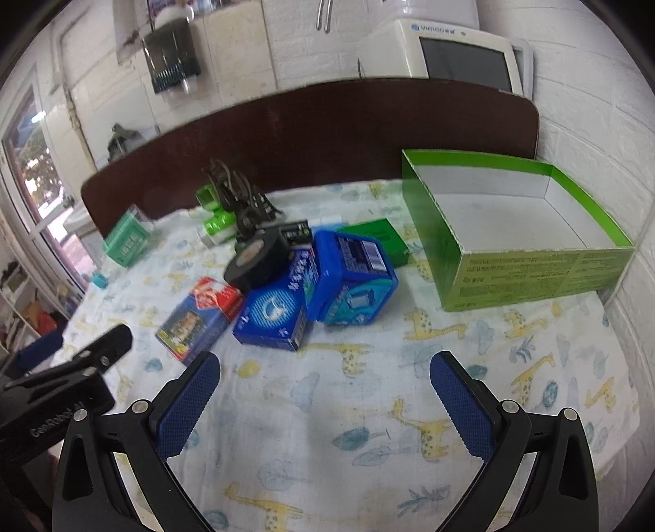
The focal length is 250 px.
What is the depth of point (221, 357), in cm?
19.8
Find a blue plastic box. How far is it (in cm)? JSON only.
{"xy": [348, 281], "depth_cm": 16.1}
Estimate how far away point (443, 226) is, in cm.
18.0
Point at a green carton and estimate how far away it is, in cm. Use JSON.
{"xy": [508, 229], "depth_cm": 25.6}
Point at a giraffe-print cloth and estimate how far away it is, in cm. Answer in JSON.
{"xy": [335, 435], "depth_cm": 14.5}
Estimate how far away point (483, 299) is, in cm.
18.2
